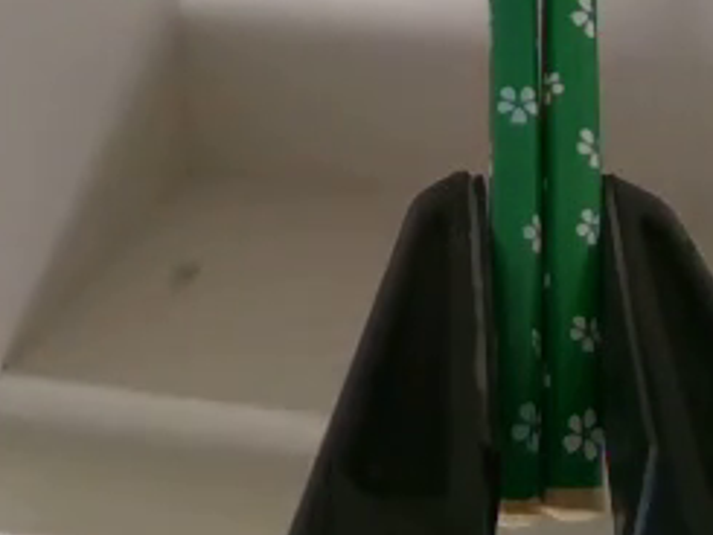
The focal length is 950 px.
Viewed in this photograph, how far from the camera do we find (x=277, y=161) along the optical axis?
1.139ft

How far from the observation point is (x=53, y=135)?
24.9cm

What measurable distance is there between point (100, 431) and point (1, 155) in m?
0.070

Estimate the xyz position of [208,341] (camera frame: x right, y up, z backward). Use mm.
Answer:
(-39, -20, -262)

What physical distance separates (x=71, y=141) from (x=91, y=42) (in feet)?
0.089

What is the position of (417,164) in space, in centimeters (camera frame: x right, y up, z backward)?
(2.3, 3.7, -33.9)

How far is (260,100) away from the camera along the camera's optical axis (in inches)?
13.26

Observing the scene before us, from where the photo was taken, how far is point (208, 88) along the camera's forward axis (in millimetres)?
338

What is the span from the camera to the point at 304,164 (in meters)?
0.347

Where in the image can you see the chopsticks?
(542, 59)

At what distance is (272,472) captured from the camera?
0.232 metres

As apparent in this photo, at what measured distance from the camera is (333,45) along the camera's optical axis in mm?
321

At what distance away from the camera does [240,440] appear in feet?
0.773
